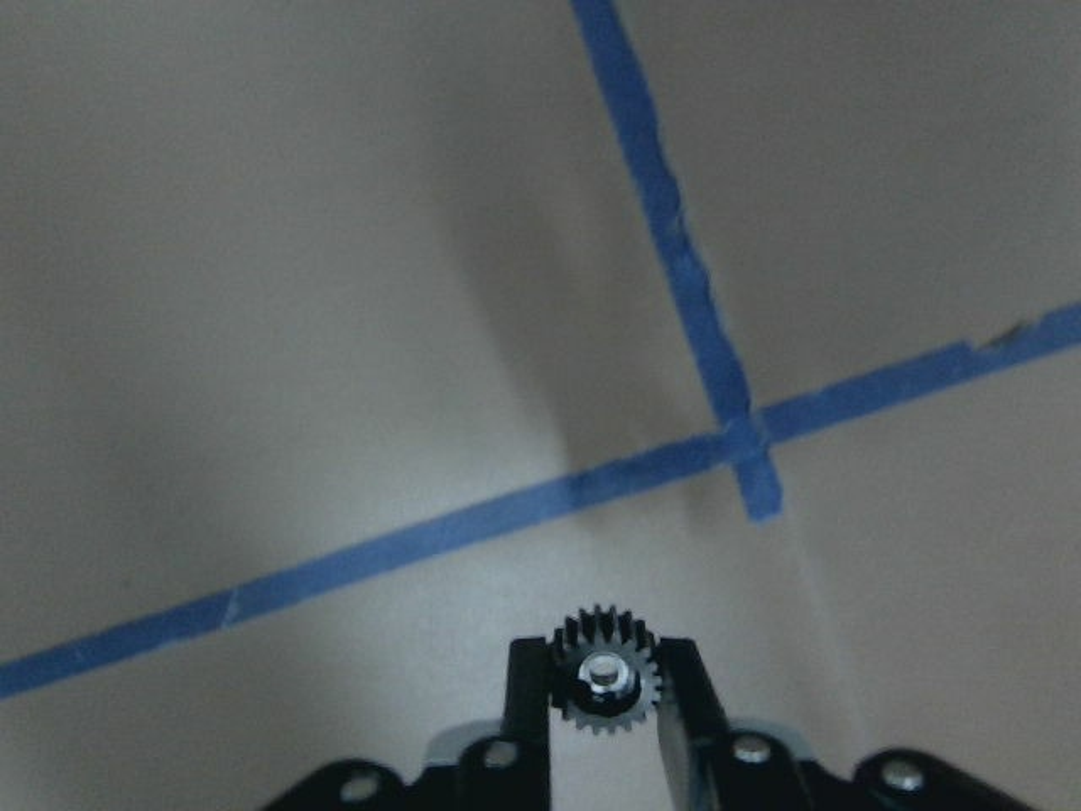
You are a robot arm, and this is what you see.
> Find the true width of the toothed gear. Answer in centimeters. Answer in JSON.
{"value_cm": 1.8}
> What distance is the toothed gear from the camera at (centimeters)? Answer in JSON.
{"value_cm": 14.2}
